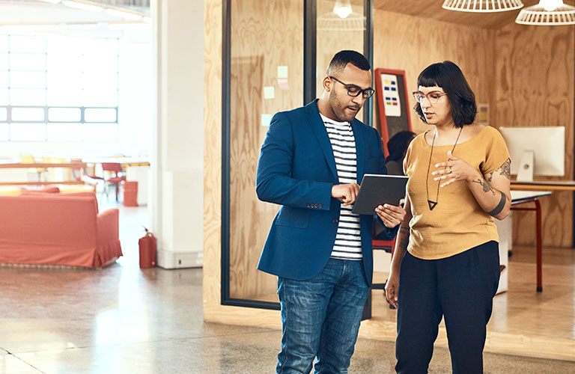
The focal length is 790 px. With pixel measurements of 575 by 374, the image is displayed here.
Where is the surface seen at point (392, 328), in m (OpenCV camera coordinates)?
(0.70, 0.95, 5.27)

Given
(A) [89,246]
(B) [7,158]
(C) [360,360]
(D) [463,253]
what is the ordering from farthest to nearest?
(B) [7,158] → (A) [89,246] → (C) [360,360] → (D) [463,253]

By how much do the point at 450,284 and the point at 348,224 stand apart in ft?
1.39

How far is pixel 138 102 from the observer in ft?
70.4

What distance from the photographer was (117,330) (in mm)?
5438

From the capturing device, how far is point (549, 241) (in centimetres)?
979

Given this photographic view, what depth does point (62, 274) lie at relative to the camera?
7.76m

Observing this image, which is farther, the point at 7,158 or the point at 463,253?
the point at 7,158

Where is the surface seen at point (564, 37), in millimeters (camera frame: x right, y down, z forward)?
(3386, -1828, 9688)

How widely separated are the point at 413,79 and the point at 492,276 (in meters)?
5.82

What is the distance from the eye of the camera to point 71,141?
21.1 metres

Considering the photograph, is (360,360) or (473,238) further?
(360,360)

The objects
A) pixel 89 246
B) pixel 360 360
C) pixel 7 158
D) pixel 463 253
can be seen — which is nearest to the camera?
pixel 463 253

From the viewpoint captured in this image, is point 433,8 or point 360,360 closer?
point 360,360

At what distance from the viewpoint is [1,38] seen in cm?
2138

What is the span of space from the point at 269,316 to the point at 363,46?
1.99 m

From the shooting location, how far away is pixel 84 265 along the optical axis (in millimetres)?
8008

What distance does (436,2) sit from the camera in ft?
27.7

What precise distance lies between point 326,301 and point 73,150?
19007 millimetres

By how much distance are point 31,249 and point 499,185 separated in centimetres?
634

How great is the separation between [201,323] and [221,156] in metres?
1.21

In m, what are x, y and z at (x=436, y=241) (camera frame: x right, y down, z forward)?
(0.54, 0.20, 2.85)

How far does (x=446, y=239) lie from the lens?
284 cm
